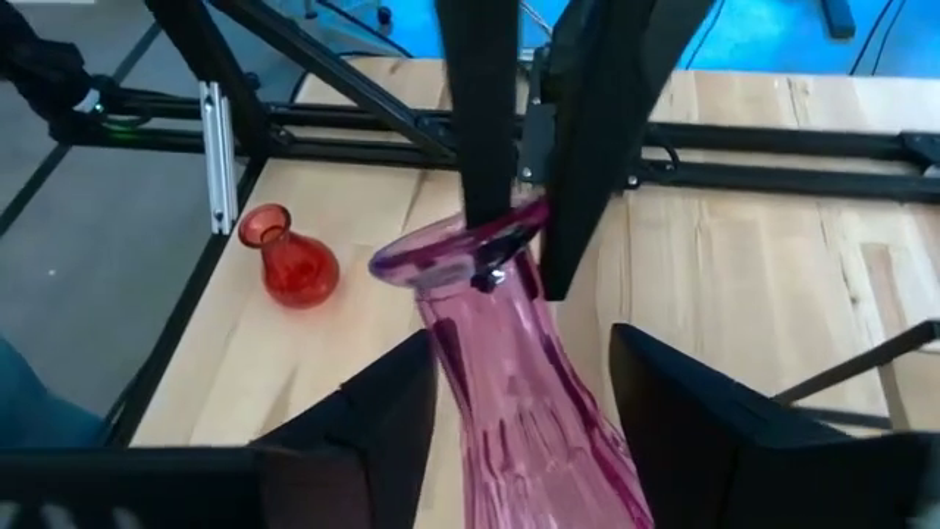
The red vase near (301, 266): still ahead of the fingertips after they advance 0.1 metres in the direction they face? Yes.
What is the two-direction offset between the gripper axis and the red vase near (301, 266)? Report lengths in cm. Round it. Go 17 centimetres to the left and 10 centimetres down.
